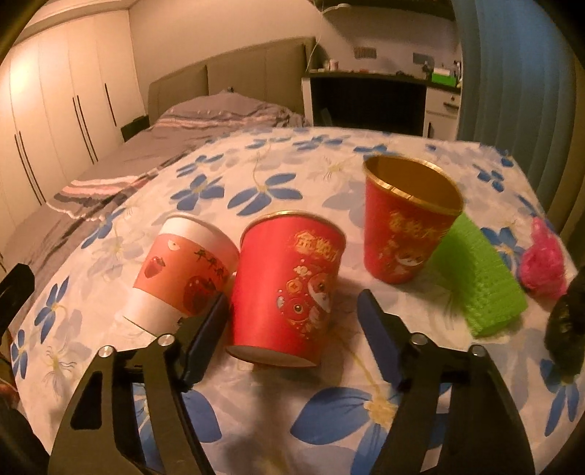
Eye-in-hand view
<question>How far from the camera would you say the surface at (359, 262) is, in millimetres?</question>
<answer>Maybe 189 mm.</answer>
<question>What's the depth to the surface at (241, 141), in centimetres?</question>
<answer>I'd estimate 50.0 cm.</answer>
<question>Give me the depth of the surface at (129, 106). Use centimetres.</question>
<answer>About 188.2 cm from the camera.</answer>
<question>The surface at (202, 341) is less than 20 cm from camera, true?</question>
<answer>Yes</answer>
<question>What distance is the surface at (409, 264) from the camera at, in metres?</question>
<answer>The camera is 0.146 m from the surface at (409, 264).</answer>
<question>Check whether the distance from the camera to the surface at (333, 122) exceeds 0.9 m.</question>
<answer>Yes</answer>
